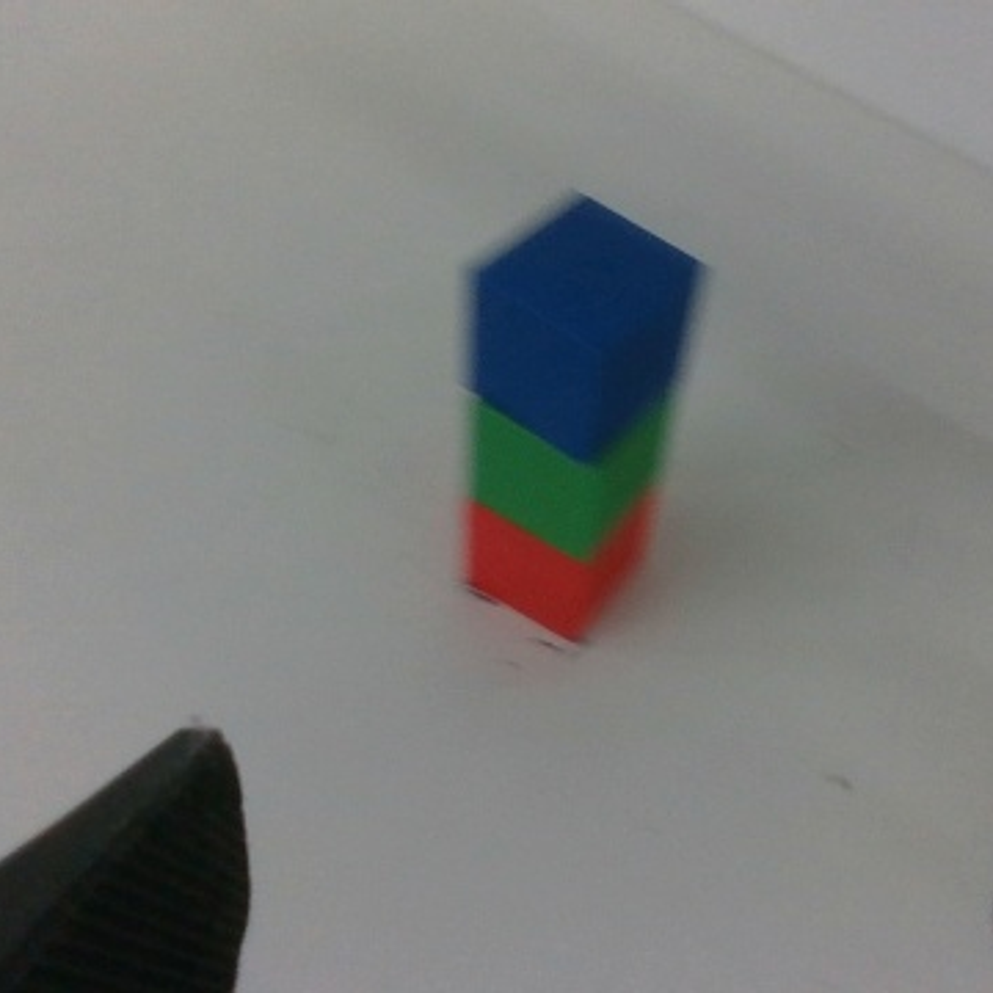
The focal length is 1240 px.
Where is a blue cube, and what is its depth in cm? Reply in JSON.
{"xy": [586, 291], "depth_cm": 35.8}
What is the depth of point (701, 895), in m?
0.41
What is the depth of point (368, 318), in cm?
56.0
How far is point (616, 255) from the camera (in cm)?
36.8
